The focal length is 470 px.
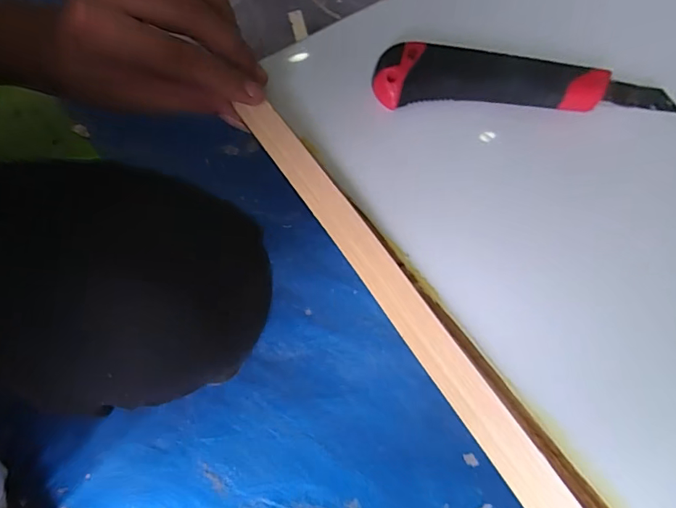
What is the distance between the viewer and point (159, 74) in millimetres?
258

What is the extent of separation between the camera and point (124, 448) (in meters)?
0.57

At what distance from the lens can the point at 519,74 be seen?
0.963 ft

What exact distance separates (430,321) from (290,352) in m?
0.45

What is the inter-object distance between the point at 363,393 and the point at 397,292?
1.412ft

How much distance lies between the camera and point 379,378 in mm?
651

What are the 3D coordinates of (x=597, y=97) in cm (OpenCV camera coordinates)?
(15.0, -9.1, 29.0)

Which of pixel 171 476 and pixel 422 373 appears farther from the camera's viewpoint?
pixel 422 373

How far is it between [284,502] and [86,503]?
0.24 m

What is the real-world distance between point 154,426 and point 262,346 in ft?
0.57

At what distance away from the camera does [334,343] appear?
0.67 metres

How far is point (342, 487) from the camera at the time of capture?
590 millimetres

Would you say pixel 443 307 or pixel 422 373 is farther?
pixel 422 373

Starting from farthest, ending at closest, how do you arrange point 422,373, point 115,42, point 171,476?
point 422,373
point 171,476
point 115,42

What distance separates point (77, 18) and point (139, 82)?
44mm

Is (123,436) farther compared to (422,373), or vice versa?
(422,373)

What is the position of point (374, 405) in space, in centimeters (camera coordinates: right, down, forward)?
(4.8, 20.4, 63.5)

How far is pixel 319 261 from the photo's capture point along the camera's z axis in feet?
2.33

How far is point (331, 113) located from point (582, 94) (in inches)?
5.82

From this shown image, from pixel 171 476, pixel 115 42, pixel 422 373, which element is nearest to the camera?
pixel 115 42

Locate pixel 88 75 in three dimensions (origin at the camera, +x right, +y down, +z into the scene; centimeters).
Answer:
(-14.9, -10.6, 26.6)

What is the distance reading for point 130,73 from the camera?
259 millimetres

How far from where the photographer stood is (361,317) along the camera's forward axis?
683mm
